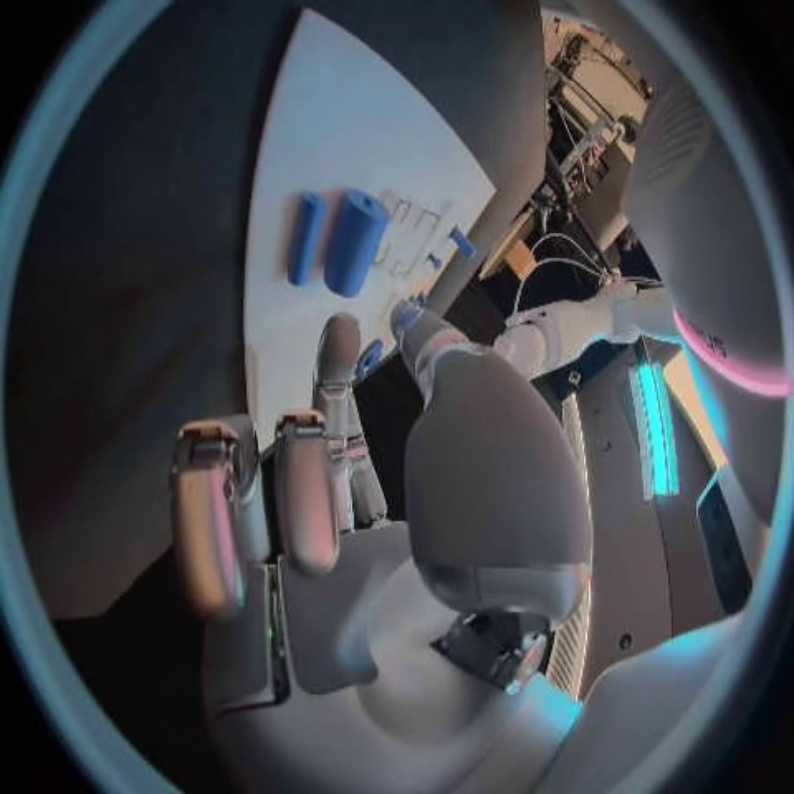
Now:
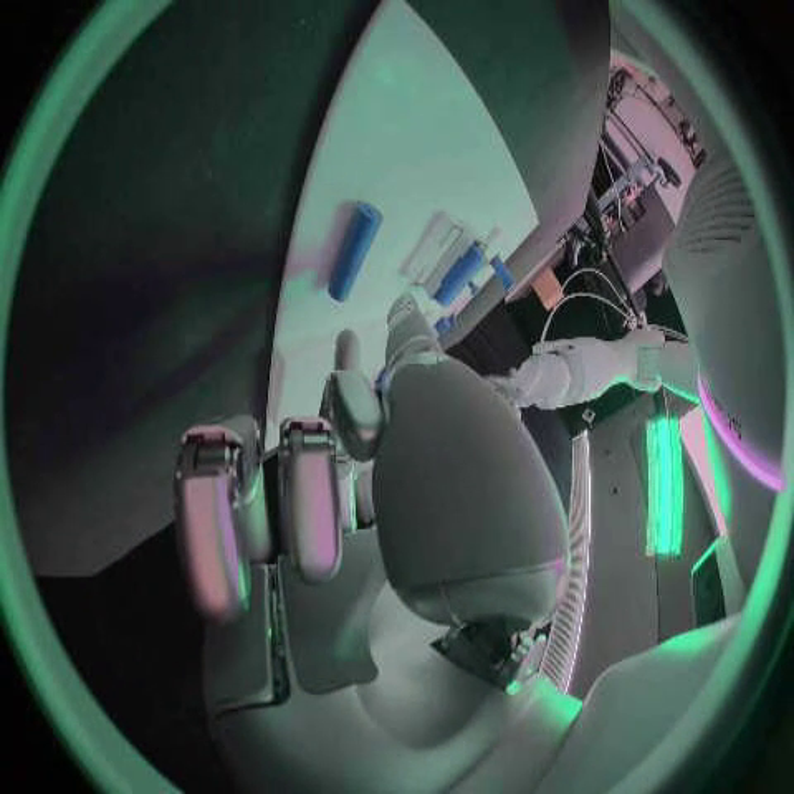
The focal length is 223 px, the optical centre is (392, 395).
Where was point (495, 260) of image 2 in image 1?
[454, 233]
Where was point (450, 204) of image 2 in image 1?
[396, 181]
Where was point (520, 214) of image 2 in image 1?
[473, 184]
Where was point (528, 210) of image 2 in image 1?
[482, 180]
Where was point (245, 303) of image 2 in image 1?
[212, 302]
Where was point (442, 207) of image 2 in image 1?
[388, 185]
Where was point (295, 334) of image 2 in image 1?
[262, 328]
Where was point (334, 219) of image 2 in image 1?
[284, 211]
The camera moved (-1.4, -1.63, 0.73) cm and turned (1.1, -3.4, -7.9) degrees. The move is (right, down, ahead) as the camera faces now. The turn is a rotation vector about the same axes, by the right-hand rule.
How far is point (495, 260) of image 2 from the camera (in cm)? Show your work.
Same point in image 1: (454, 233)
Lens distortion: too large to triangulate
Depth ≈ 28.2 cm
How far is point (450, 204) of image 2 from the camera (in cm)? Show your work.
Same point in image 1: (396, 181)
Lens distortion: too large to triangulate
Depth ≈ 14.7 cm
